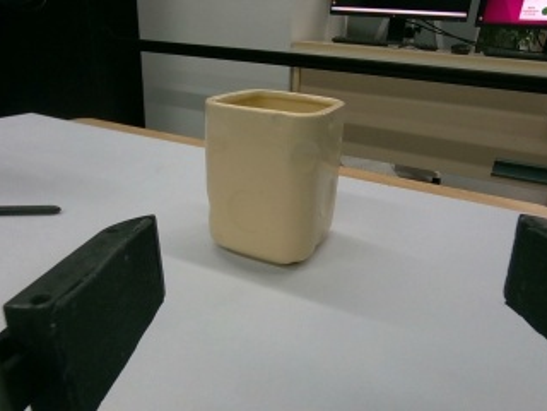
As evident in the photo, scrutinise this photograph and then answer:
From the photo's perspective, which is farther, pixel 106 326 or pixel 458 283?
pixel 458 283

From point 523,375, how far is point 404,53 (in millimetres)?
1212

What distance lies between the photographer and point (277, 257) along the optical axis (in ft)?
0.84

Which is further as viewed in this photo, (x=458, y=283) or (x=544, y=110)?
(x=544, y=110)

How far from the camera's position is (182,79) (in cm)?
172.4

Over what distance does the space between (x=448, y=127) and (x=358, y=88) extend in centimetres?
35.9

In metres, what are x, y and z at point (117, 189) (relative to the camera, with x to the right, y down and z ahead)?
(-0.154, -0.016, 0.381)

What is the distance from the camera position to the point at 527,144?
1177mm

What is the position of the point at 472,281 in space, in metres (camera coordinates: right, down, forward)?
(0.141, 0.054, 0.253)

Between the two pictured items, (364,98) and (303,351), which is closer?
(303,351)

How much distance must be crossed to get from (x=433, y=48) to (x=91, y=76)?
133.5 centimetres

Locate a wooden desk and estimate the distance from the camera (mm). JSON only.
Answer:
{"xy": [488, 110], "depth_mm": 1194}

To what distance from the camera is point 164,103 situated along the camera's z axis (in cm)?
181.9

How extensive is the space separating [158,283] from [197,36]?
167.5cm

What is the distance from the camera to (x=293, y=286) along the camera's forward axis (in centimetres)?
24.4

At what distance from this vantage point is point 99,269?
71mm

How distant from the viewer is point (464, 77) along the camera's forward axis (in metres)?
0.94

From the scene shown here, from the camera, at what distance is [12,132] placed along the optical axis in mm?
550

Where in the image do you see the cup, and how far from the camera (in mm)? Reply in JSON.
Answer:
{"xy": [274, 175], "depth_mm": 230}
